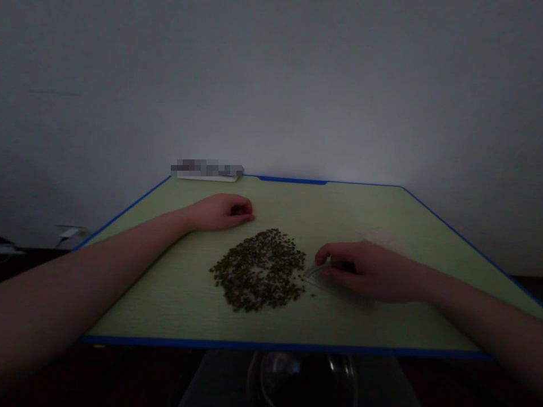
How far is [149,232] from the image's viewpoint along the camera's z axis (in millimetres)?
236

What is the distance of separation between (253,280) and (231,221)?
0.423ft

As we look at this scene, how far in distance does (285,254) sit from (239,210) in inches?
5.52

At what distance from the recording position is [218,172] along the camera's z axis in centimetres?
46.9

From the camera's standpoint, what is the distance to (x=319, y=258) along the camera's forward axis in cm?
23.9

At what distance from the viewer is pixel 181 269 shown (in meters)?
0.240

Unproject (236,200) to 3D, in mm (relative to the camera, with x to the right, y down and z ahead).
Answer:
(-60, -7, 314)

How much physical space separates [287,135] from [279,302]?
49.5 centimetres

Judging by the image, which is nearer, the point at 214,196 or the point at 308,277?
the point at 308,277

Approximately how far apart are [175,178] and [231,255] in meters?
0.319

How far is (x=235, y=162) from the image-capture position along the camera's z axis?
19.99 inches

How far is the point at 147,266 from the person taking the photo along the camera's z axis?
0.764 feet

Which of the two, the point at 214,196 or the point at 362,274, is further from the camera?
the point at 214,196

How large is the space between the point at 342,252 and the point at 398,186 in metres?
0.418

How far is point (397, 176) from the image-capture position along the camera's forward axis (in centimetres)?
48.7

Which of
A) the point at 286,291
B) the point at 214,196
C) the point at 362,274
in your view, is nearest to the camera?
the point at 362,274

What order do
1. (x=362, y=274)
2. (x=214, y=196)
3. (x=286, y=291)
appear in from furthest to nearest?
1. (x=214, y=196)
2. (x=286, y=291)
3. (x=362, y=274)

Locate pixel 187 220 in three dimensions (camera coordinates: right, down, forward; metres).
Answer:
(-0.121, 0.033, 0.264)

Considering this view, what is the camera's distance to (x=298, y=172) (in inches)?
20.04

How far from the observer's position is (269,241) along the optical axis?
287 mm

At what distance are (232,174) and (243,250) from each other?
0.300 metres

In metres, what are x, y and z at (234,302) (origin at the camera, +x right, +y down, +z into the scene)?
(-0.043, 0.153, 0.209)
